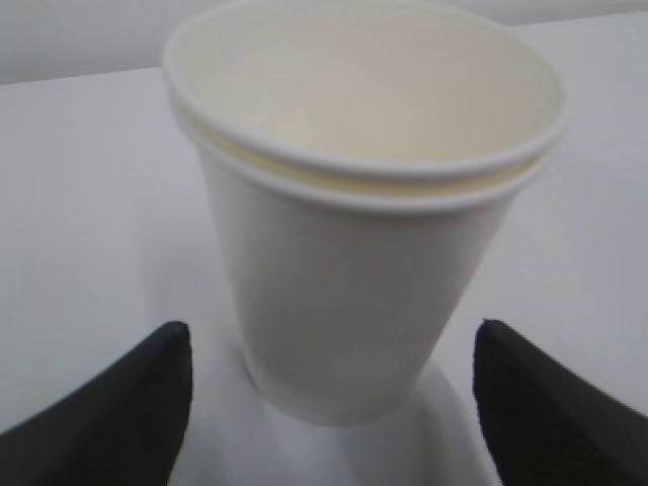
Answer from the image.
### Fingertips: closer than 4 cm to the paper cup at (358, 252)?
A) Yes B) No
B)

